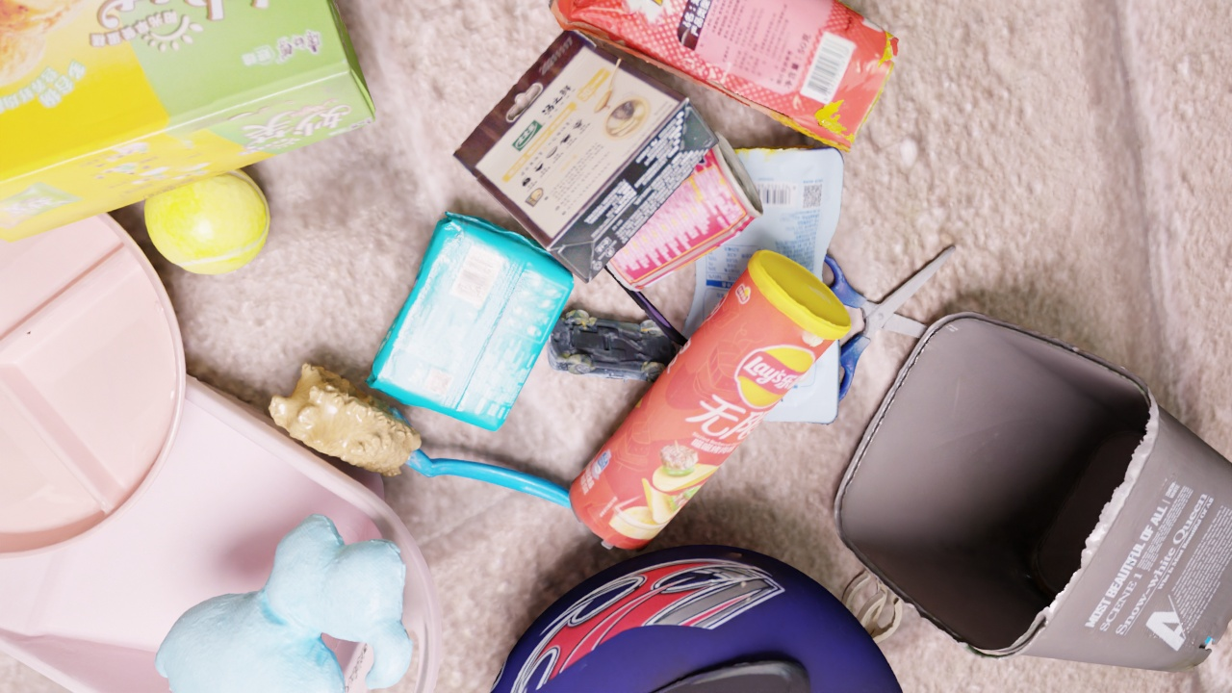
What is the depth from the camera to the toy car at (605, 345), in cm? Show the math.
Edges: (549, 337), (675, 355)
Real span across the line of sight ≈ 8.5 cm
Apparent span = √((675 - 549)² + (355 - 337)²) = 127 px
Focal length ≈ 880 px
Depth = focal length · real span / apparent span = 880 · 8.5 / 127 = 58.9 cm
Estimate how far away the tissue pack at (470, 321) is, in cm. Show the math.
Edges: (516, 232), (434, 411)
Real span across the line of sight ≈ 12.5 cm
Apparent span = √((516 - 434)² + (411 - 232)²) = 197 px
Depth = focal length · real span / apparent span = 880 · 12.5 / 197 = 55.8 cm
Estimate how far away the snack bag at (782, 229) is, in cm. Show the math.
Edges: (770, 149), (765, 421)
Real span across the line of sight ≈ 18.5 cm
Apparent span = √((770 - 765)² + (421 - 149)²) = 272 px
Depth = focal length · real span / apparent span = 880 · 18.5 / 272 = 59.9 cm
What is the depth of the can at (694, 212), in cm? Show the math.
Edges: (738, 156), (625, 287)
Real span across the line of sight ≈ 10.7 cm
Apparent span = √((738 - 625)² + (287 - 156)²) = 173 px
Depth = focal length · real span / apparent span = 880 · 10.7 / 173 = 54.4 cm
